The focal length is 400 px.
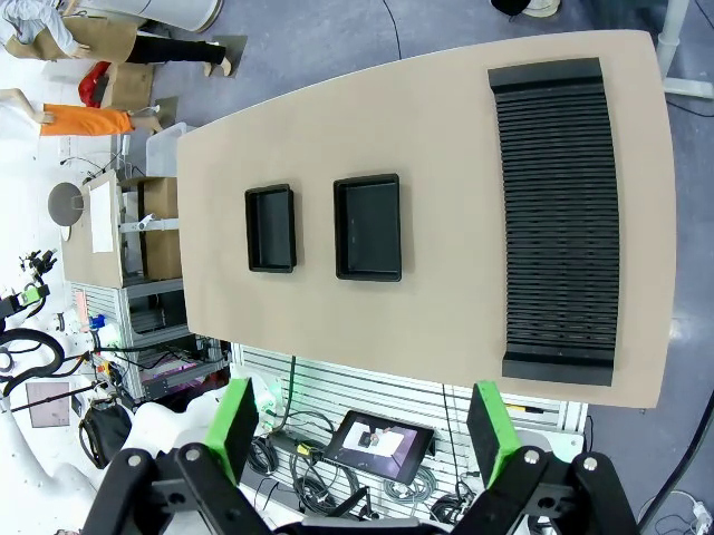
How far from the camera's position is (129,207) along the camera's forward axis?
2315mm

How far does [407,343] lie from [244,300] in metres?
0.45

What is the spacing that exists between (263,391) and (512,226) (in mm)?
887

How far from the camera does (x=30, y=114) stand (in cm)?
171.5

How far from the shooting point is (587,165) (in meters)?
0.50

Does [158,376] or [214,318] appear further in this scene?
[158,376]

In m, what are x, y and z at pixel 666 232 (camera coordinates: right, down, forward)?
(0.456, -0.067, 0.461)

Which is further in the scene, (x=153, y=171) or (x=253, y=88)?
(x=153, y=171)

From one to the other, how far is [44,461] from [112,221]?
7.075ft

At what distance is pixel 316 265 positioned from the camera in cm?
83.3

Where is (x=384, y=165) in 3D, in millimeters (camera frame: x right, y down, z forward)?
(51, -206, 715)

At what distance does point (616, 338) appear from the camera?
52.0cm

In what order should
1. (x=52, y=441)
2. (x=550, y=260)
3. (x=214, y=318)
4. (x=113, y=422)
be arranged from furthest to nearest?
(x=52, y=441) > (x=113, y=422) > (x=214, y=318) > (x=550, y=260)

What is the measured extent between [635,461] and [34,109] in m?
3.70

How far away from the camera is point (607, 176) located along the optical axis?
48.8cm

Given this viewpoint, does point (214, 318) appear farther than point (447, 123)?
Yes

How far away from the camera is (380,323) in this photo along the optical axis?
76.3 centimetres

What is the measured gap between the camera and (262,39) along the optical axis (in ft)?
6.47

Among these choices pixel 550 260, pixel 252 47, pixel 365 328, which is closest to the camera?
pixel 550 260

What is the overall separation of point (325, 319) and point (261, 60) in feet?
5.94

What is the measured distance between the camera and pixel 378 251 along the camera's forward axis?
742 mm

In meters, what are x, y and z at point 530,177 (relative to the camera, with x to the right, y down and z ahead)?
(0.264, -0.152, 0.555)

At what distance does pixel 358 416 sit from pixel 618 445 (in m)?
1.19
